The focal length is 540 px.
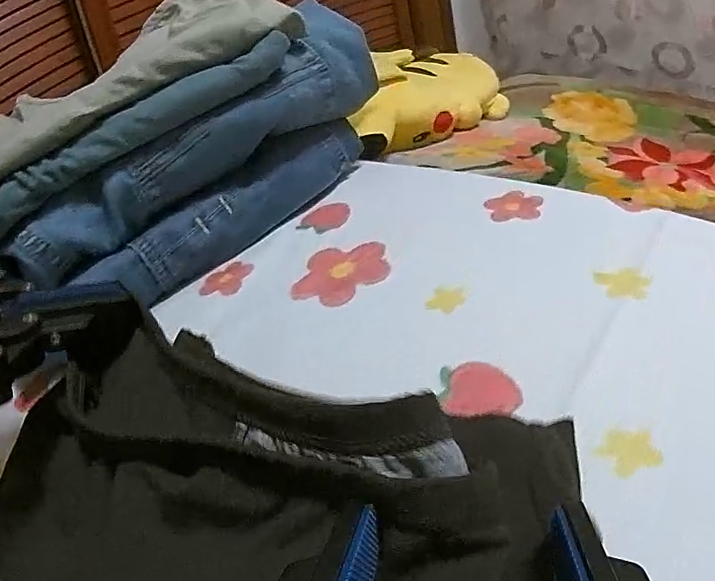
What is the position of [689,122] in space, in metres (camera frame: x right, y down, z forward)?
(0.638, -0.368, 0.938)

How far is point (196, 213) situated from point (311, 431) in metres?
0.189

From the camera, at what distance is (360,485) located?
150mm

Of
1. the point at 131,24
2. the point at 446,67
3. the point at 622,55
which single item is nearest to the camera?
the point at 131,24

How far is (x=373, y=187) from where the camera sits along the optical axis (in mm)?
366

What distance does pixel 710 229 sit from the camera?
24.9 centimetres

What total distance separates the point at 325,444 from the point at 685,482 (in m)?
0.117

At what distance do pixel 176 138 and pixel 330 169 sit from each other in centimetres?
10.7

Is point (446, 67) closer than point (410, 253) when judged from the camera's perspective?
No

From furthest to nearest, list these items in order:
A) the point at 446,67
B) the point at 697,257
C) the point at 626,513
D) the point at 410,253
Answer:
the point at 446,67 > the point at 410,253 > the point at 697,257 > the point at 626,513

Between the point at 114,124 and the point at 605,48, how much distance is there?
186.3cm

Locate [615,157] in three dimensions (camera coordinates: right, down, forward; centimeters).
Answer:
(43.5, -24.8, 87.7)

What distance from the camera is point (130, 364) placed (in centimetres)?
21.1

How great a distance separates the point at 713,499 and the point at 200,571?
0.537 ft

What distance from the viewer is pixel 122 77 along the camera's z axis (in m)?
0.261

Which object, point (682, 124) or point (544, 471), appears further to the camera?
point (682, 124)

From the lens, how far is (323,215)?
350 mm

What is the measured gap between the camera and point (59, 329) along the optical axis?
0.185m

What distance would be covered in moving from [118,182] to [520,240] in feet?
0.712

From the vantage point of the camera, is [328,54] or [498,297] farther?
[328,54]

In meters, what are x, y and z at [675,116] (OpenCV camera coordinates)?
(0.625, -0.387, 0.967)

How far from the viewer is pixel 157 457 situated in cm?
18.3

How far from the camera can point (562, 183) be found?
0.818 m
